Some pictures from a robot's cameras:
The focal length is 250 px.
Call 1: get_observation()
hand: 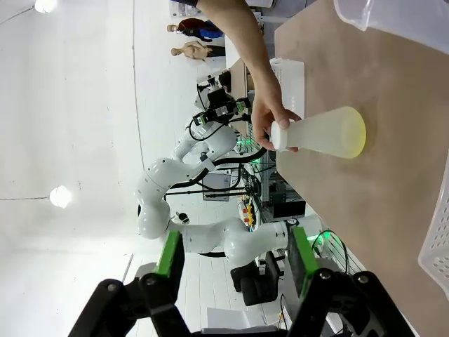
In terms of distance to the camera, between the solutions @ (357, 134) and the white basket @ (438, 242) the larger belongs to the solutions.
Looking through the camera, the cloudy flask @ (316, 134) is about 44.7 centimeters away.
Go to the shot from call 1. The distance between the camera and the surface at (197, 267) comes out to 366.7 centimeters.
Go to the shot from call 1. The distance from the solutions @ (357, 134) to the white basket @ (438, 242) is 27.7 centimeters.
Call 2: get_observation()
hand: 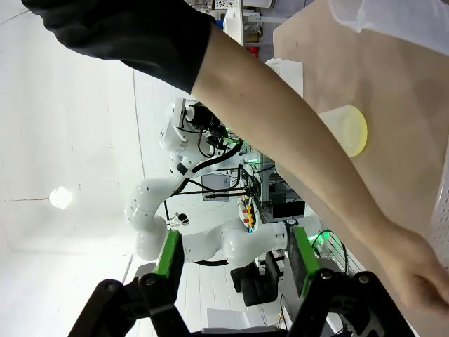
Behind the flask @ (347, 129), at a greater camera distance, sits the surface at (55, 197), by 274.8 centimeters.
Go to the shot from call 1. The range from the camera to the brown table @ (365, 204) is 45.9 centimeters.
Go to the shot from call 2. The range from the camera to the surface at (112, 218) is 491.7 centimeters.
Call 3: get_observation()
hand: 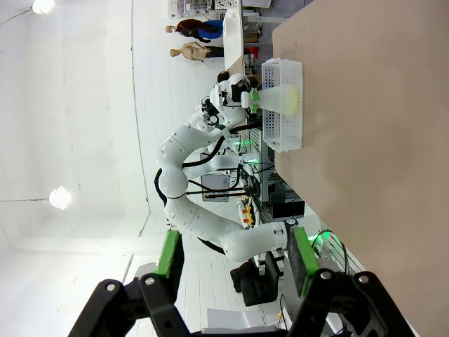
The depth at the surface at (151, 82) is 426.1 centimeters.
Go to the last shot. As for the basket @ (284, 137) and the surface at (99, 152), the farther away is the surface at (99, 152).
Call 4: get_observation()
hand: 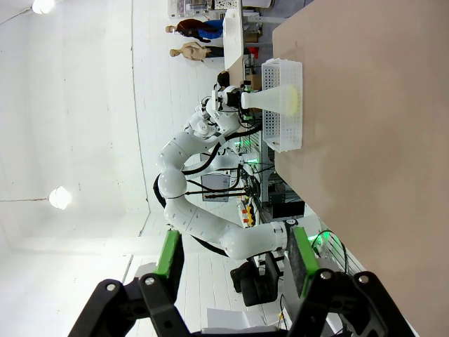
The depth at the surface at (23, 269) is 318.1 centimeters.
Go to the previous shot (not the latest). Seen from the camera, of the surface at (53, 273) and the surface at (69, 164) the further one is the surface at (69, 164).
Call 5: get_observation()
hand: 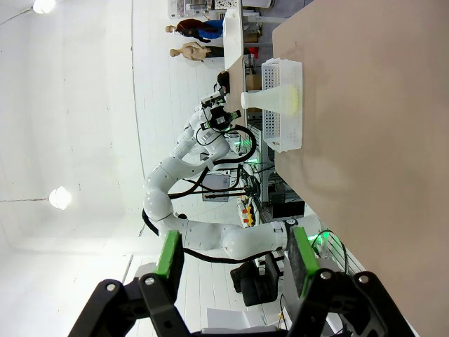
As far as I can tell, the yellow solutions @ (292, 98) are 71.8 centimeters from the camera.
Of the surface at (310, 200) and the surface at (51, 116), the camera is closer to the surface at (310, 200).
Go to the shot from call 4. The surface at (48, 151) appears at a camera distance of 426.0 centimeters.
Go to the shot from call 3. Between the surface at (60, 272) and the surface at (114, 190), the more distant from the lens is the surface at (114, 190).
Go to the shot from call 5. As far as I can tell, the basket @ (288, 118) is 73.6 centimeters from the camera.
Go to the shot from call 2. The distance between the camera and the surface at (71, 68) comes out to 389.3 centimeters.
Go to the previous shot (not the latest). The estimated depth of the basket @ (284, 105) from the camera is 72.2 centimeters.
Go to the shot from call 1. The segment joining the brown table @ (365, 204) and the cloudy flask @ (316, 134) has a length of 17.7 centimeters.
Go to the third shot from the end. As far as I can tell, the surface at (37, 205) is 477.6 centimeters from the camera.
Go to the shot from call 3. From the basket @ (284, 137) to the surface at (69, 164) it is 494.4 centimeters.
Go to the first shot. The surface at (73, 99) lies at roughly 408.9 centimeters from the camera.
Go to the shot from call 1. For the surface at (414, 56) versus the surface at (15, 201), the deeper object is the surface at (15, 201).
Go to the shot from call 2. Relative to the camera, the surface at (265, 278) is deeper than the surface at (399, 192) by 248.7 centimeters.
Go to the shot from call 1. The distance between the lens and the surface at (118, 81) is 414.7 centimeters.
